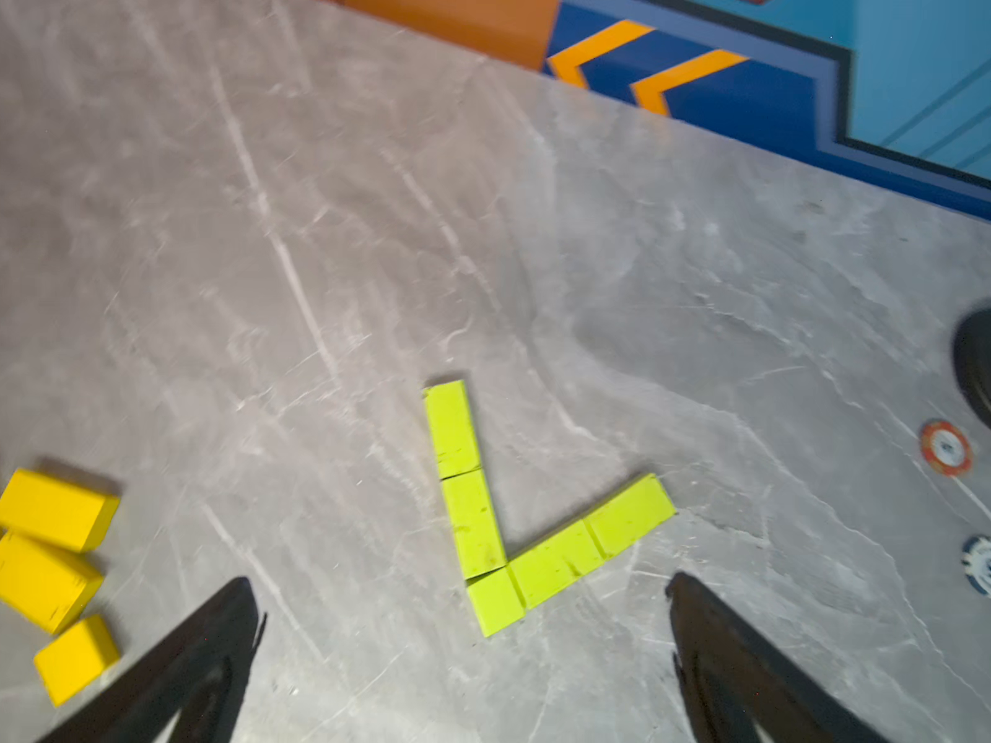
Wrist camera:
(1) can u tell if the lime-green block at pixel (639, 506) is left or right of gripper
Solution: right
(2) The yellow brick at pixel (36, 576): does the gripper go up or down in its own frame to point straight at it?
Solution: down
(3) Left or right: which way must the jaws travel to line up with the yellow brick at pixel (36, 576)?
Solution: left
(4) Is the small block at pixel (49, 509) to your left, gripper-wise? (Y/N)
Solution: Y
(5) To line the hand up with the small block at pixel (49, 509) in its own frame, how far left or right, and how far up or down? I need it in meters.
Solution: 0.263 m left, then 0.107 m down
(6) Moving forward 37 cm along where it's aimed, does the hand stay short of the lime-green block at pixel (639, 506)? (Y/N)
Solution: N
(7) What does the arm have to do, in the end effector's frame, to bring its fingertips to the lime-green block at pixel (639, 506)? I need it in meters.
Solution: 0.122 m right, then 0.128 m down, then 0.159 m forward
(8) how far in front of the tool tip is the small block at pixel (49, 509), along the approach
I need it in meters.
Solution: around 0.132 m
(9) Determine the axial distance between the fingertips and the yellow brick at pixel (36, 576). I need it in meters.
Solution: around 0.108 m
